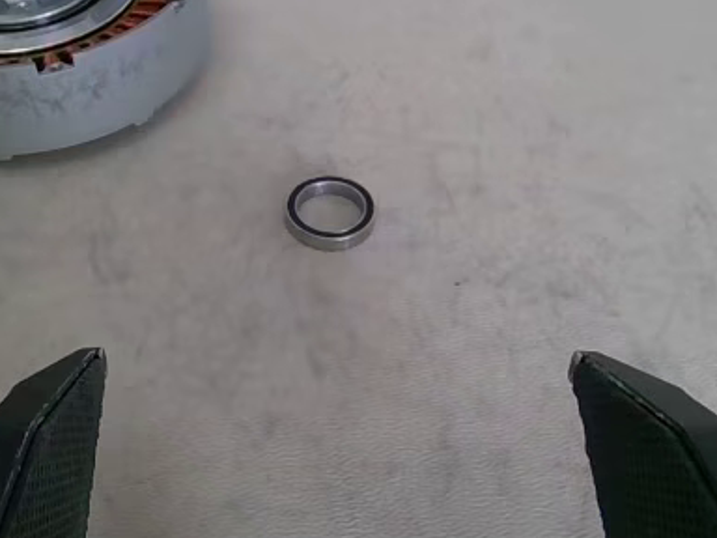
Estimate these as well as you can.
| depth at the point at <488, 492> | 127 mm |
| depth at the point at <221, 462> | 125 mm |
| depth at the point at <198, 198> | 166 mm |
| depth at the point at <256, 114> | 187 mm |
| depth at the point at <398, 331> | 147 mm |
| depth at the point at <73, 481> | 83 mm |
